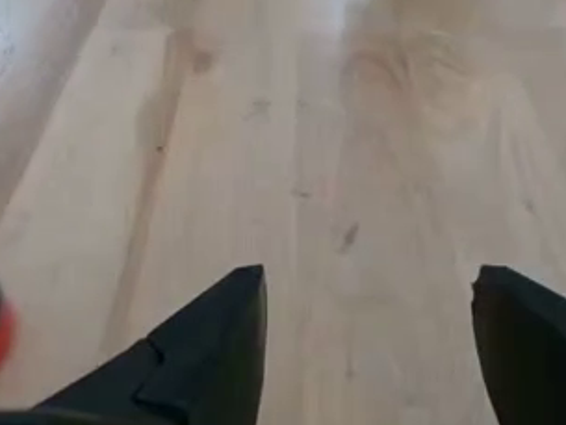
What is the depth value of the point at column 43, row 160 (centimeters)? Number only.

21.3

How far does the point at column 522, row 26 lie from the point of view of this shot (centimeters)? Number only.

27.9

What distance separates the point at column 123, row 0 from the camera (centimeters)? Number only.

29.6

